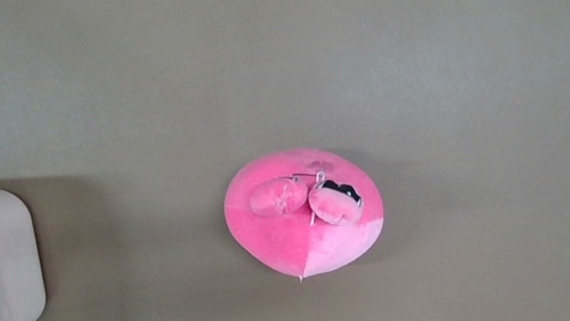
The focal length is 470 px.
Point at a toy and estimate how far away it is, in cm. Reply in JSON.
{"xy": [303, 210], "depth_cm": 47.6}
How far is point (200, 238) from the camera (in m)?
0.642
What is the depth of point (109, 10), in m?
0.590
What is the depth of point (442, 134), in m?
0.618
